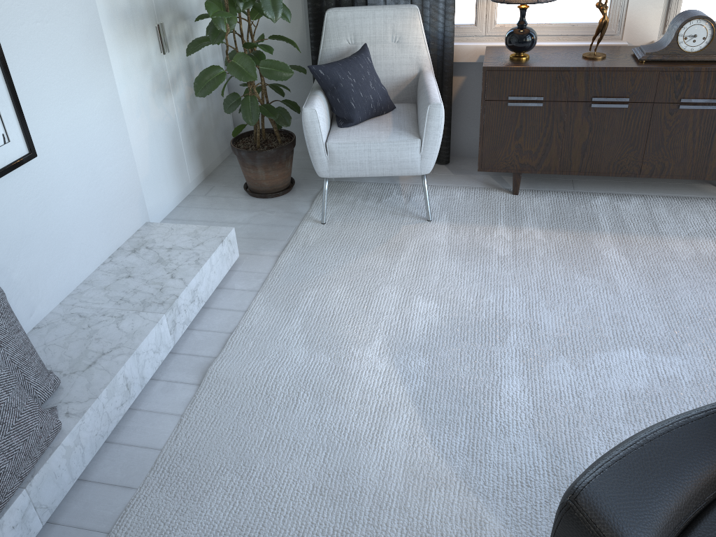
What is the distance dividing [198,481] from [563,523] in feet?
3.14

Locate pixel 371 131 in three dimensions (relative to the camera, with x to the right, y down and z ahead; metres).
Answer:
(0.06, -0.47, 2.63)

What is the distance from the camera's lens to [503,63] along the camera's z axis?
8.68ft

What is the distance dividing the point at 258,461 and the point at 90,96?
53.8 inches

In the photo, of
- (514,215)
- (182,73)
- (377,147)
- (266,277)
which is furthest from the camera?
(182,73)

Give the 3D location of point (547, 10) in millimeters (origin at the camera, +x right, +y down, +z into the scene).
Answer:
(898, -1105, 2932)

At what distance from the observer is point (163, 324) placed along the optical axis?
6.44 feet

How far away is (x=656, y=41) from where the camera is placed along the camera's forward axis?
2.86 metres

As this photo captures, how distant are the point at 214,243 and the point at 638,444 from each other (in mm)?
1678

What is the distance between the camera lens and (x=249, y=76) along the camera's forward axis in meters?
2.44

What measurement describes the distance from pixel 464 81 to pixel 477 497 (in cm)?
221

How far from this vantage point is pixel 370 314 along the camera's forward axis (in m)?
2.16

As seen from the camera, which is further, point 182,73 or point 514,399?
point 182,73

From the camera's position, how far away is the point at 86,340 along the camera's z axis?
187 centimetres

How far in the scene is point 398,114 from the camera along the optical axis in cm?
280

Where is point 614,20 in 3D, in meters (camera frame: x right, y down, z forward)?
(1.19, -1.03, 2.87)

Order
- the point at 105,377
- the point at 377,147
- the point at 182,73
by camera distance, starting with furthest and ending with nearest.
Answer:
the point at 182,73 > the point at 377,147 > the point at 105,377

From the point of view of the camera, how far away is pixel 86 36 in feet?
6.89

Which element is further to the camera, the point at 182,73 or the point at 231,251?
the point at 182,73

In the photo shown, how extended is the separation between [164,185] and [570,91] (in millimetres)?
1842

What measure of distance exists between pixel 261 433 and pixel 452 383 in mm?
574

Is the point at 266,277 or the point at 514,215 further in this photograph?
the point at 514,215

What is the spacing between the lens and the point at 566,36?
295 cm
